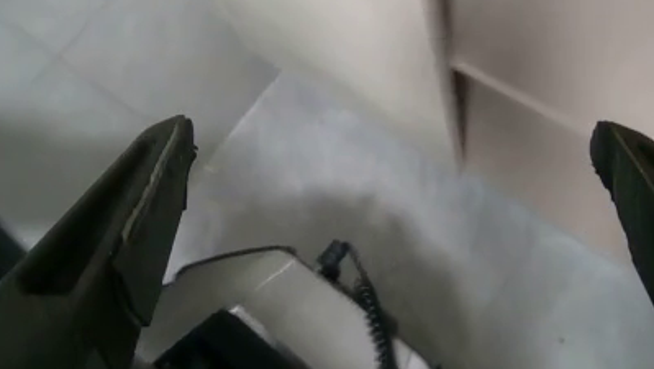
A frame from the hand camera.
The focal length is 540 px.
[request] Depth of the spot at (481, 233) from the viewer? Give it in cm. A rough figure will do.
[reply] Roughly 81 cm.
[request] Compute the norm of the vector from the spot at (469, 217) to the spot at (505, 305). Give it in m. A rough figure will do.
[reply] Roughly 0.14 m.
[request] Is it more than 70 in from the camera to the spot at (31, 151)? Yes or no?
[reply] No.
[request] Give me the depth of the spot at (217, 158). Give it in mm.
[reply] Roughly 1024 mm.
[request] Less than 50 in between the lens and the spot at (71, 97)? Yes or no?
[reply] Yes.
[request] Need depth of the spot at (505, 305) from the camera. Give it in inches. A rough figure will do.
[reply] Roughly 30 in.
